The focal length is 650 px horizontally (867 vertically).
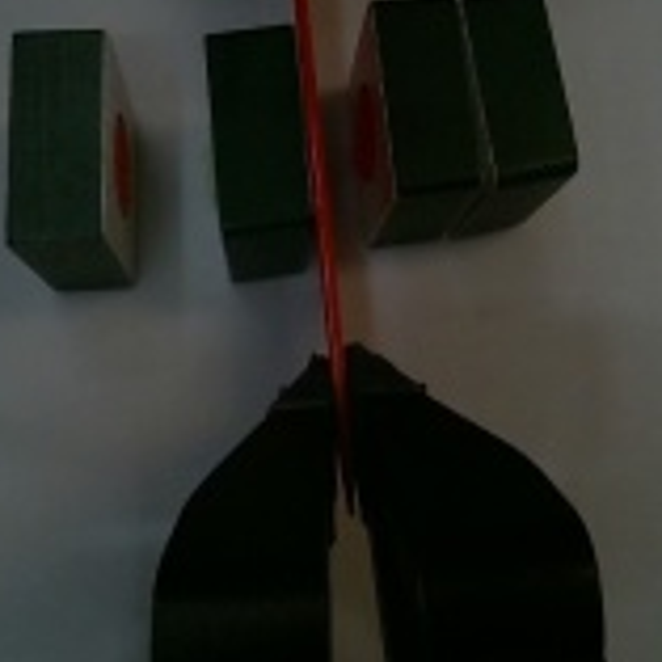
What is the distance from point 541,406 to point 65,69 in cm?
12.7

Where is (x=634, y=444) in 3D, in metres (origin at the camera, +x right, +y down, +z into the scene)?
(0.077, 0.022, 0.167)

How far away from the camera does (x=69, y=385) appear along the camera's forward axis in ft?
0.518

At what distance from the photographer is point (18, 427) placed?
156 millimetres

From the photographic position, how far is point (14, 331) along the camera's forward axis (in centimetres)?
15.9

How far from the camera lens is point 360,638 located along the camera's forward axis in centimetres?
15.6

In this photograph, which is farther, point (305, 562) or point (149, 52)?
point (149, 52)

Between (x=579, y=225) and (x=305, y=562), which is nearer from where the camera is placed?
(x=305, y=562)

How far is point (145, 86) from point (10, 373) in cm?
6.4

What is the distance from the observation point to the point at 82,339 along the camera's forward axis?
159 mm

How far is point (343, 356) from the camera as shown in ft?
0.407

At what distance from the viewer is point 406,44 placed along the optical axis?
0.450 ft

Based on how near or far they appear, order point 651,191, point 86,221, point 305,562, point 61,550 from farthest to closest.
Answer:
point 651,191 → point 61,550 → point 86,221 → point 305,562

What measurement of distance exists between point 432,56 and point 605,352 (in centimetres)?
7.6

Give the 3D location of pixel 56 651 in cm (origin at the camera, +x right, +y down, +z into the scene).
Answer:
(-6.3, 5.5, 15.1)

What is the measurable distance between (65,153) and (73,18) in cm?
5.4

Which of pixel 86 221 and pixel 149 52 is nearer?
pixel 86 221

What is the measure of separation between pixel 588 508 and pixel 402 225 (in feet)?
0.233

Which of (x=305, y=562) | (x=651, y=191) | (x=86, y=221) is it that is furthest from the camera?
(x=651, y=191)

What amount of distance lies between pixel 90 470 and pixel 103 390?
0.047 feet

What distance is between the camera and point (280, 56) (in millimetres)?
136

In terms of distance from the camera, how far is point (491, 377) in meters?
0.166

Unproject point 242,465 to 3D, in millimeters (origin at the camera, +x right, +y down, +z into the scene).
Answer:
(-13, 14, 93)
